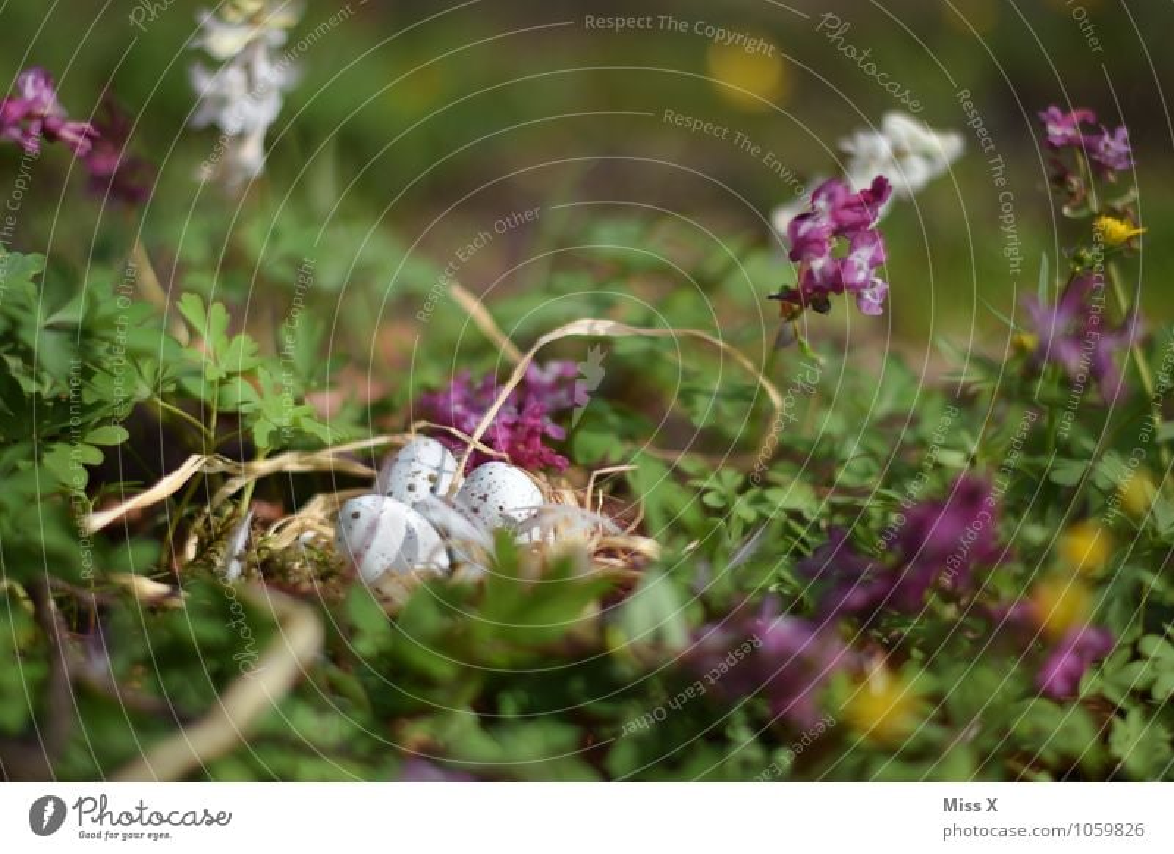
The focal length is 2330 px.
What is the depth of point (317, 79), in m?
0.81
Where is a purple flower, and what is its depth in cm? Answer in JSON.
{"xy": [917, 556], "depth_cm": 59.4}
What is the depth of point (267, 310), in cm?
69.5
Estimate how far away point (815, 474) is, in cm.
64.5
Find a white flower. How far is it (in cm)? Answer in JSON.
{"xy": [887, 159], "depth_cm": 72.1}
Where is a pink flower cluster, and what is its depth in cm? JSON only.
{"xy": [512, 415], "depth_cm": 65.1}
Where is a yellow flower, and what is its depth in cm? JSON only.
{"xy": [884, 707], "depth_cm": 57.3}
